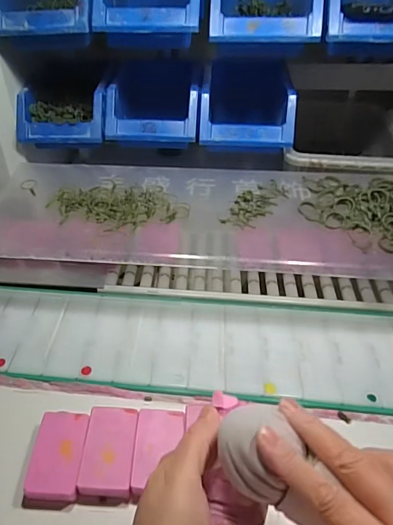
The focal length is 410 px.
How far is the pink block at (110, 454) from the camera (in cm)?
36.3
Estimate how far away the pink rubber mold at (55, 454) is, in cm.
36.0
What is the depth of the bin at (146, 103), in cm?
61.0
